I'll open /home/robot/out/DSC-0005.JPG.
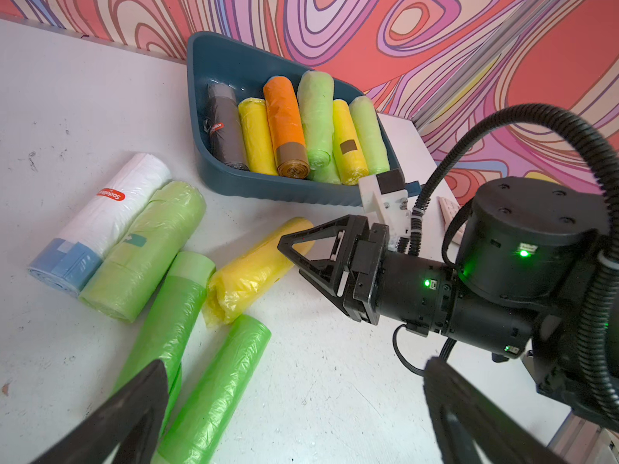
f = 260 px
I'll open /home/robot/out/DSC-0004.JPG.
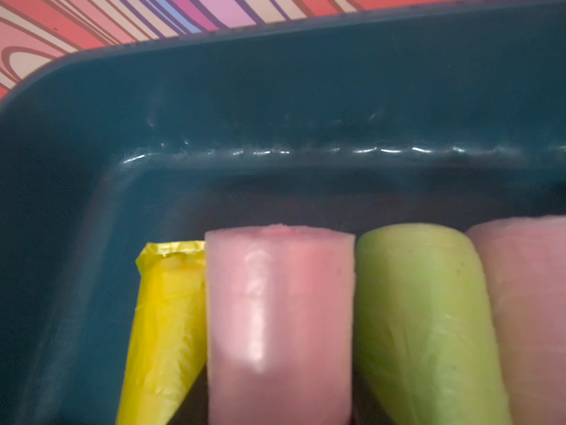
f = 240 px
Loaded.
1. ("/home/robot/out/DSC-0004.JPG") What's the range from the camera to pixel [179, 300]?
approximately 103mm
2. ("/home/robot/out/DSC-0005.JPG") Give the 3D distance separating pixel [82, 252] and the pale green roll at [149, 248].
approximately 50mm
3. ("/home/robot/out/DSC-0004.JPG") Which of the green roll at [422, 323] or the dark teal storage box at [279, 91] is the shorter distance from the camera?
the green roll
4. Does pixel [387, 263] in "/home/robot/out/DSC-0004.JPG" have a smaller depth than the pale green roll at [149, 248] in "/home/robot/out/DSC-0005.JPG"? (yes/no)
yes
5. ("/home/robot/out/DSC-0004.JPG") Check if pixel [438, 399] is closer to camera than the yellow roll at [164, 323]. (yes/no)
yes
